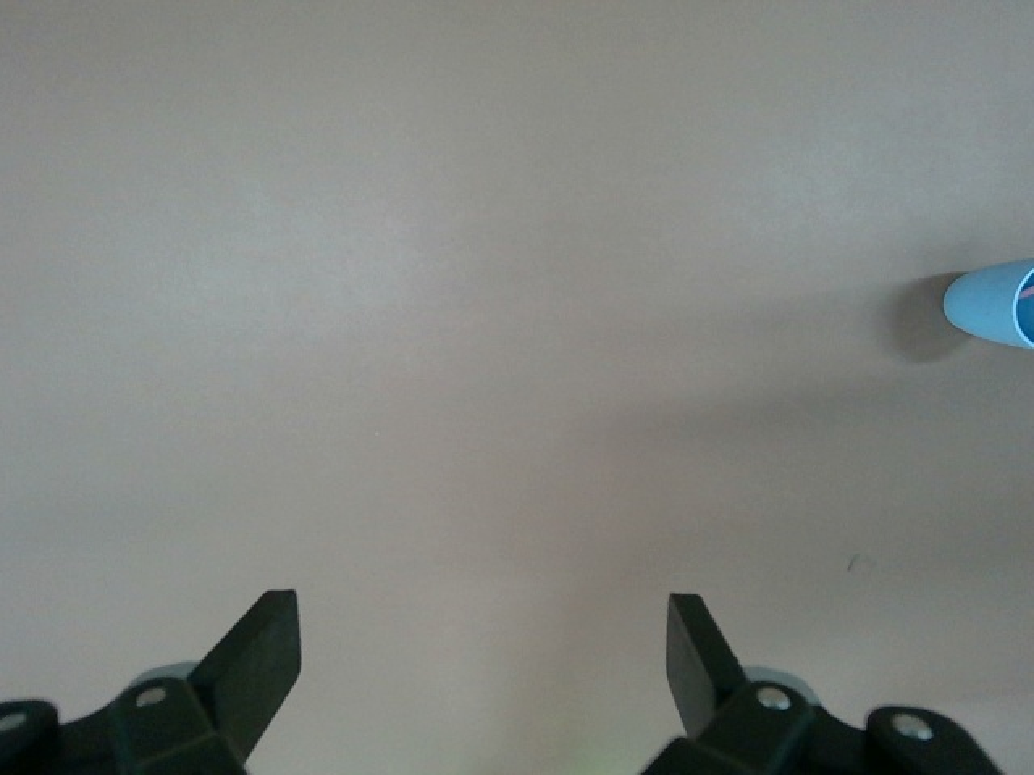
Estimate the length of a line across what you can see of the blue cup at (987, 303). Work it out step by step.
True size ≈ 6.4 cm
Opposite edges: (987, 267), (987, 339)
Apparent size = 339 - 267 = 72 px
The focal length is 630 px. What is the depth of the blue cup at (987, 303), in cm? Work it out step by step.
Depth = focal length * true size / apparent size = 630 * 6.4 / 72 = 56.0 cm
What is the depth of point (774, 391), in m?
0.604
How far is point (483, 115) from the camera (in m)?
0.563
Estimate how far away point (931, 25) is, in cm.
55.0
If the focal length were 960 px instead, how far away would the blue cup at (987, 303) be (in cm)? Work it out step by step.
Depth = focal length * true size / apparent size = 960 * 6.4 / 72 = 85.3 cm
